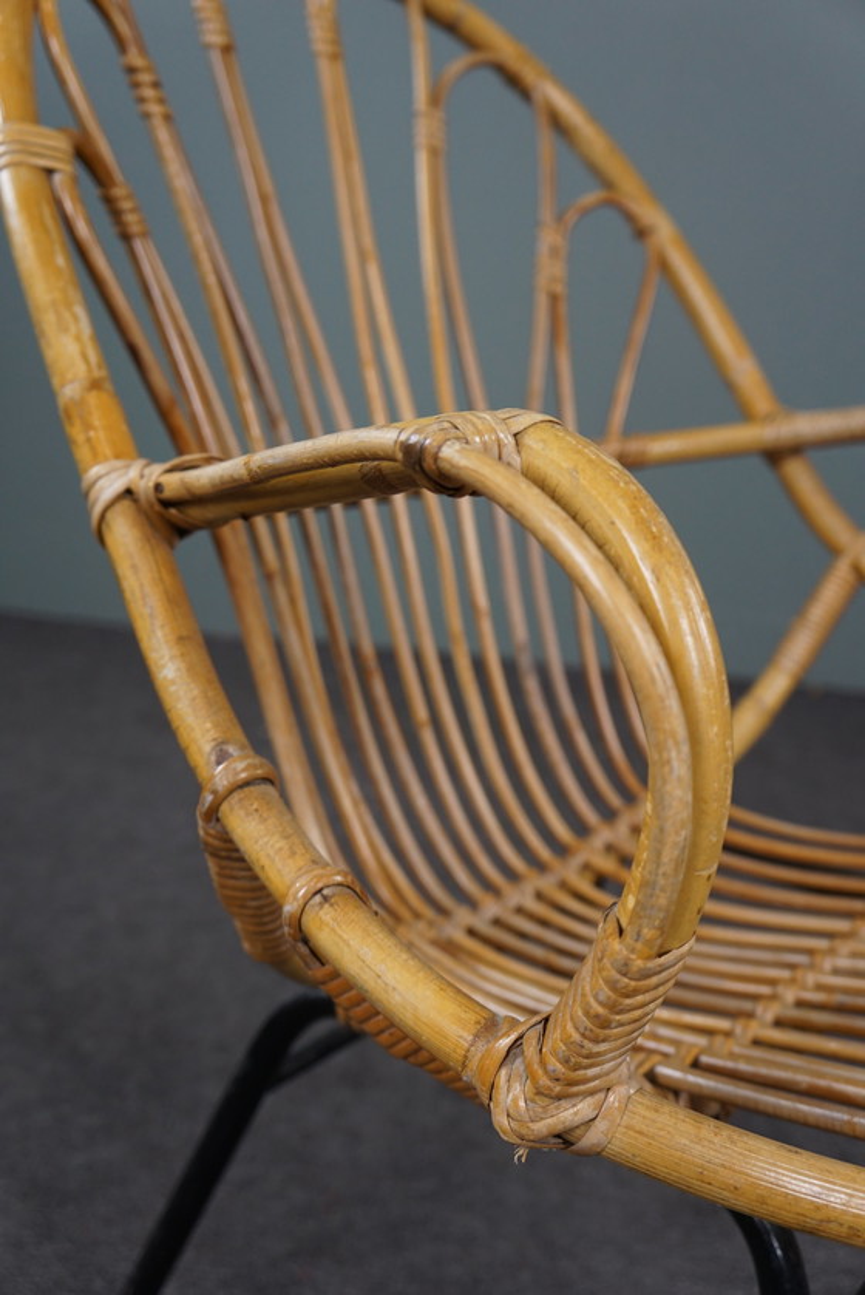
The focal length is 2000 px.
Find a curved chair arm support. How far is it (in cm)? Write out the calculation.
Pixel: (651, 657)
Endpoints: (428, 422), (626, 1102)
Span in the image = sqrt((626 - 428)^2 + (1102 - 422)^2) = 708 px
Physical span: about 22.3 cm
Depth = focal length * physical span / span in the image = 2000 * 22.3 / 708 = 63.0 cm
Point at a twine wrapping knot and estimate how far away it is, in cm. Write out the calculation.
Pixel: (575, 1051)
Endpoints: (510, 1141), (689, 943)
Span in the image = sqrt((689 - 510)^2 + (1141 - 943)^2) = 267 px
Physical span: about 8.8 cm
Depth = focal length * physical span / span in the image = 2000 * 8.8 / 267 = 65.9 cm
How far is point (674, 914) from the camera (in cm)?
62.1
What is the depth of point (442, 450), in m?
0.65
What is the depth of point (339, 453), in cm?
70.2
